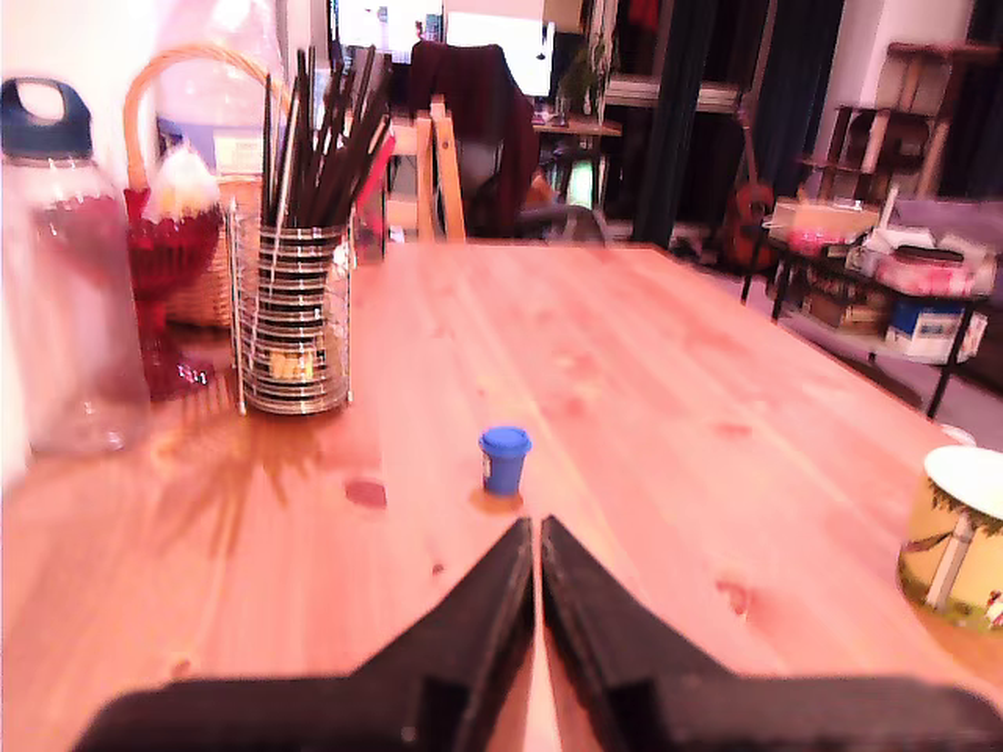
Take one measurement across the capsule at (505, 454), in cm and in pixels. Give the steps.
Real span ≈ 4.7 cm
Edge pixels: (505, 426), (505, 494)
Apparent span = 494 - 426 = 68 px
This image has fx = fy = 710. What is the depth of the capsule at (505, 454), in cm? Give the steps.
Distance = focal length × real span / apparent span = 710 × 4.7 / 68 = 49.1 cm
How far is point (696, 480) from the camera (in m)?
0.533
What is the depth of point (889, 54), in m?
3.476
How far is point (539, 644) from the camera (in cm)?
32.5
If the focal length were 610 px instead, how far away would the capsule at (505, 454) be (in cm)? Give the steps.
Distance = focal length × real span / apparent span = 610 × 4.7 / 68 = 42.2 cm
